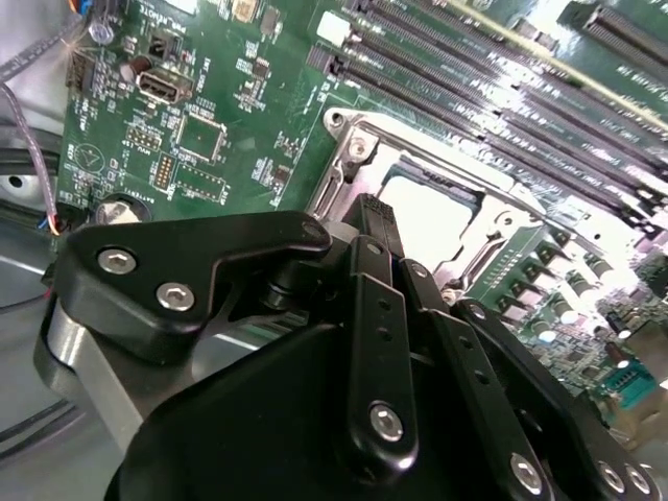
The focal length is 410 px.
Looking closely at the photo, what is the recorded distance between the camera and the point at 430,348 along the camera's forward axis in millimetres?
96

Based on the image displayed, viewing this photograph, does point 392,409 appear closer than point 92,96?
Yes

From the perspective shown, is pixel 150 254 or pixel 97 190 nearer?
pixel 150 254

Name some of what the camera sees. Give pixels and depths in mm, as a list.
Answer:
- cpu cover (350,146): 156 mm

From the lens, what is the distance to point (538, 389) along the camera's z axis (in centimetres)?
9.8

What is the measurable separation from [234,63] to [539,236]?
0.475ft

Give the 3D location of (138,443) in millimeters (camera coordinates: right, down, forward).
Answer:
(-26, 26, 54)

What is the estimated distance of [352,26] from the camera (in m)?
0.136

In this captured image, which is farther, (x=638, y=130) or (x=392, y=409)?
(x=638, y=130)

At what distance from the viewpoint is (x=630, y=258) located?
186 millimetres

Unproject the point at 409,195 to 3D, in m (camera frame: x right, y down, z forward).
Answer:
(0.031, -0.021, 0.165)

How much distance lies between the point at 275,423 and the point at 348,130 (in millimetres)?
117

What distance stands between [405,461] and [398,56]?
0.129 metres

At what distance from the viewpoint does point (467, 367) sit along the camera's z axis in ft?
0.279

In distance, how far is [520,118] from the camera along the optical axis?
15.3cm

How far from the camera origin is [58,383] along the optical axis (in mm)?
78

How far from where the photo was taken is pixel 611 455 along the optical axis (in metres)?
0.084

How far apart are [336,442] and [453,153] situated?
0.418 ft
